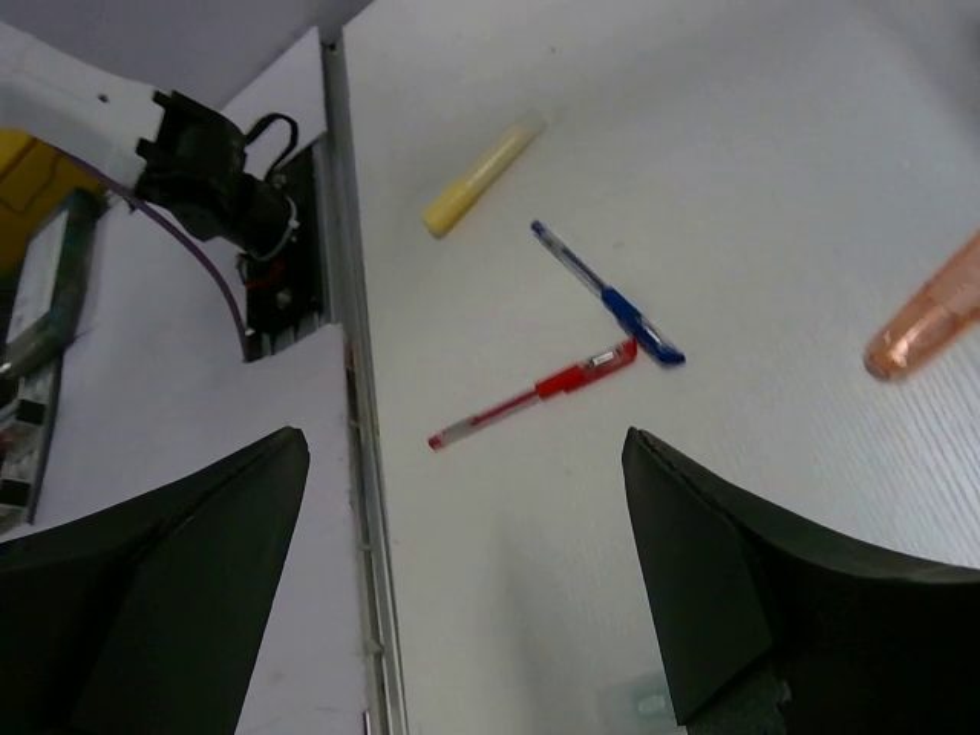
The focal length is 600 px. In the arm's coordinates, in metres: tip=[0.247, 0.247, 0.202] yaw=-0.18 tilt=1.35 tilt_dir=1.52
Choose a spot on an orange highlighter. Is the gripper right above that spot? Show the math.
Orange highlighter: pixel (944, 307)
Going straight down, the gripper lands at: (673, 547)
Offset right in the picture ≈ 0.134 m
Offset up in the picture ≈ 0.089 m
Picture right, in the arm's axes = (cos(yaw), sin(yaw)) = (cos(-0.18), sin(-0.18)) = (0.984, -0.179)
Picture up, in the arm's axes = (-sin(yaw), cos(yaw)) = (0.179, 0.984)
Move = offset right × picture right + offset up × picture up = 0.134 × (0.984, -0.179) + 0.089 × (0.179, 0.984) = (0.148, 0.064) m
Goal = tip + move = (0.247, 0.247) + (0.148, 0.064) = (0.395, 0.311) m
Distance to move = √(0.148² + 0.064²) = 0.161 m
Lined up (within 0.02 m)? 0.161 ≥ 0.02, so no
